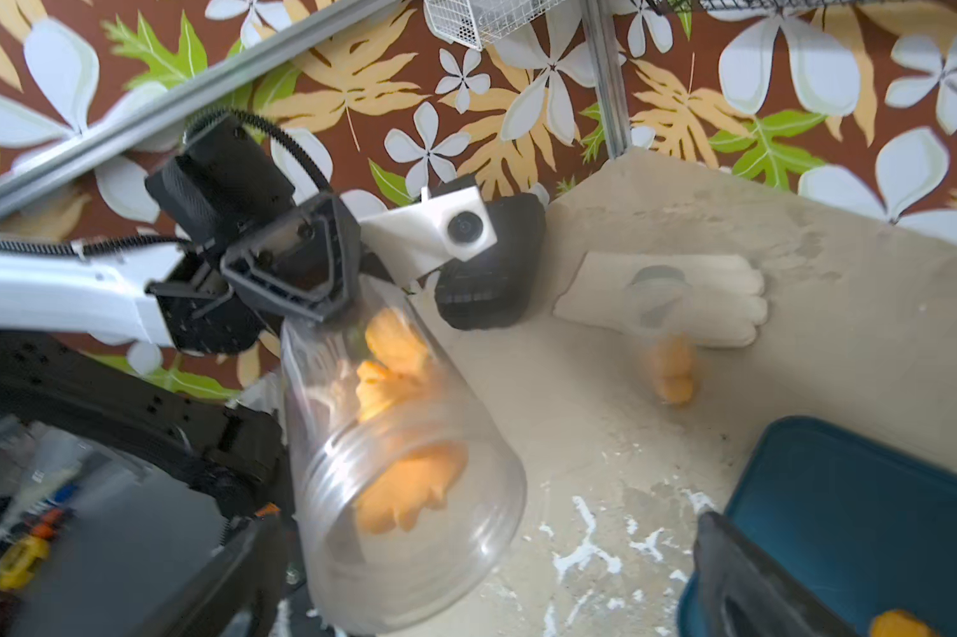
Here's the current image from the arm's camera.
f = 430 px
1. Is the blue tray at (903, 505) further left than the gripper is?
A) Yes
B) No
B)
2. What distance along the pointing axis separates the jaws from the blue tray at (903, 505)?
A) 9.8 inches
B) 6.3 inches
C) 4.1 inches
B)
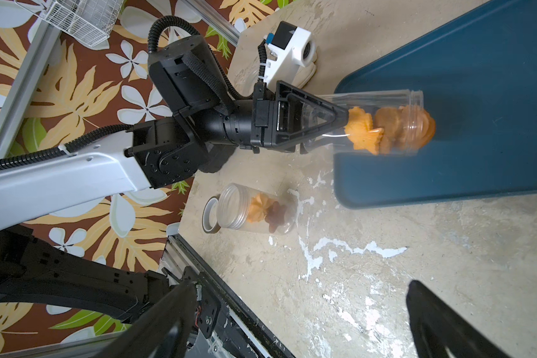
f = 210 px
3. Is the blue tray at (489, 114) further left than the gripper is?
A) Yes
B) No
B)
4. What distance along the pointing axis separates the jaws from the blue tray at (489, 114)?
A) 7.0 inches
B) 14.6 inches
A)
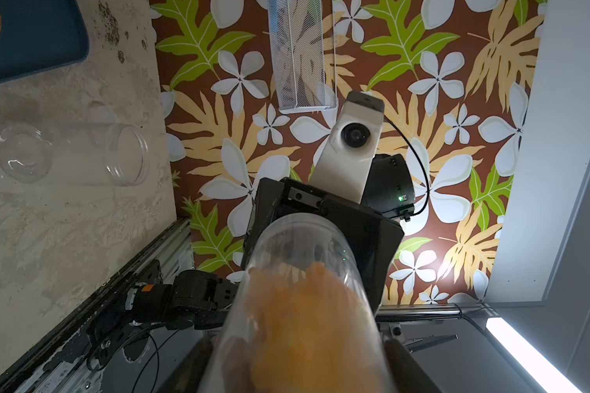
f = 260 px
5. Is the blue tray at (39, 25) further left than the gripper is?
A) Yes
B) No
A)
6. What distance along the pointing axis separates the jaws from the blue tray at (39, 25)?
A) 17.4 inches
B) 7.7 inches
C) 11.6 inches
D) 26.1 inches
C)
